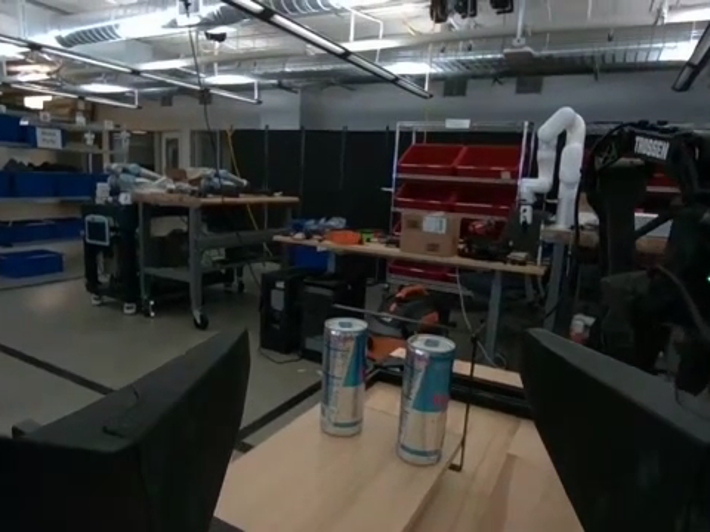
**Where along the depth axis is the spot at pixel <444, 170>, counting from the camera (m)? Round it. Digits only.**
4.1

**Okay, the spot at pixel <305, 117> versus the spot at pixel <123, 183>: which one's closer to the camera?**
spot at pixel <123, 183>

**Which one is more distant from the lens: the spot at pixel <110, 253> or the spot at pixel <543, 52>?**
spot at pixel <543, 52>

**From this vantage point, how far off is the spot at pixel <216, 249> (m)? Round it. Digits only.**
3.8

**The spot at pixel <110, 408> is less than 0.1 m from camera, true?**
Yes.

**How far are the spot at pixel <123, 183> and the spot at pixel <543, 52> from each other (m)? Round it. Digits only.**
4.0

